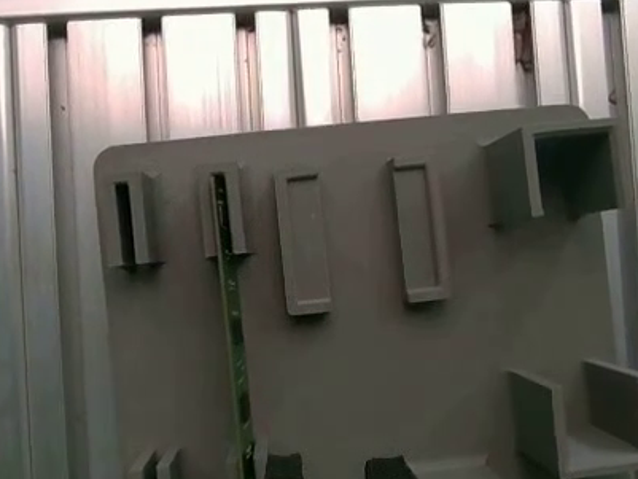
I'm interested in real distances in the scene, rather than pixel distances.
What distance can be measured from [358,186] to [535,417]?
11.2cm

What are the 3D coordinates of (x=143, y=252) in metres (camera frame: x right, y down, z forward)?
(-0.065, 0.005, 0.230)

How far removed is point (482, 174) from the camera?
0.26 metres

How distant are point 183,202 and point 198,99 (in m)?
0.04

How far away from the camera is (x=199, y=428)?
0.25 m

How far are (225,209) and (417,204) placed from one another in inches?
3.00

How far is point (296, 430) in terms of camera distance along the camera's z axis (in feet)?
0.83

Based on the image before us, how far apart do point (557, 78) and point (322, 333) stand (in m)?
0.15

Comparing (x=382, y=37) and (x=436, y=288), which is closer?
(x=436, y=288)

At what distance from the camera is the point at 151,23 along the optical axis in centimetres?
26.8

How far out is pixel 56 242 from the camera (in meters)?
0.26

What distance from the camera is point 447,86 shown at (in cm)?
27.1

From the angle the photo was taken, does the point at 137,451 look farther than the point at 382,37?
No

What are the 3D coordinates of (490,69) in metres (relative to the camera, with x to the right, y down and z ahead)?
(0.073, -0.073, 0.272)

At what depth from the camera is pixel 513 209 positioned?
24.1cm

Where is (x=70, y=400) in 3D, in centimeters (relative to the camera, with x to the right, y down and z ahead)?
(-10.2, 6.6, 25.5)

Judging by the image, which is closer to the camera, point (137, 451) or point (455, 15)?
point (137, 451)

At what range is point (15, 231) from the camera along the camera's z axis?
10.10 inches

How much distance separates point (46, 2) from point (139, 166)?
81 mm

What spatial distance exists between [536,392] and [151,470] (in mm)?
148

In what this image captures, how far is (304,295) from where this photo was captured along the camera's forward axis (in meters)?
0.25
